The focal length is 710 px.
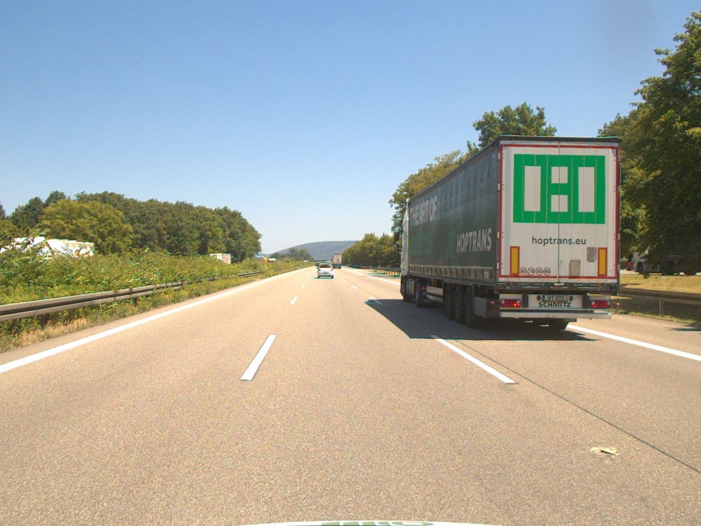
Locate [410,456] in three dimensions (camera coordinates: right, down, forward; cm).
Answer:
(48, 149, 571)

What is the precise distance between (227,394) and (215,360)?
9.78 feet

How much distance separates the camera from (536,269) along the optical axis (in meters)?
13.4

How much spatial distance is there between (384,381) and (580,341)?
6.32m

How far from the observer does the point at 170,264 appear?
2959 centimetres

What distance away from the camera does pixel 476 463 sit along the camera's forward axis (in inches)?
217

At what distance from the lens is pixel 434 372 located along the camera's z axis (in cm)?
1009

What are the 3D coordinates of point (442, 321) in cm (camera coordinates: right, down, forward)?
(250, 151, 1924)

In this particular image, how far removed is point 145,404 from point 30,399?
4.61 ft

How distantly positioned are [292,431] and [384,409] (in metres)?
1.36

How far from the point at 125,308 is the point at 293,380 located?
40.6 ft

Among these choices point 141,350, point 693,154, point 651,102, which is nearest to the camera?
point 141,350

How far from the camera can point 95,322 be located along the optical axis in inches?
729

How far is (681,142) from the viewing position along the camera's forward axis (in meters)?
27.2

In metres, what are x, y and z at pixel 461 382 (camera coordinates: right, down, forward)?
(1.47, 1.50, 9.36)

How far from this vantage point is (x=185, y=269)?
31.7 meters

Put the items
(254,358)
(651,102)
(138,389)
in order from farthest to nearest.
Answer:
(651,102)
(254,358)
(138,389)

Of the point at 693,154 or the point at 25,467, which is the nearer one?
the point at 25,467

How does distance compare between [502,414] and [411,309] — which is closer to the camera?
[502,414]

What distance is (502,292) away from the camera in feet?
50.5

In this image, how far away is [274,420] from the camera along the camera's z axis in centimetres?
695

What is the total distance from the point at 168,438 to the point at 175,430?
0.35 meters

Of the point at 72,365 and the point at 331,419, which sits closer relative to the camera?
the point at 331,419
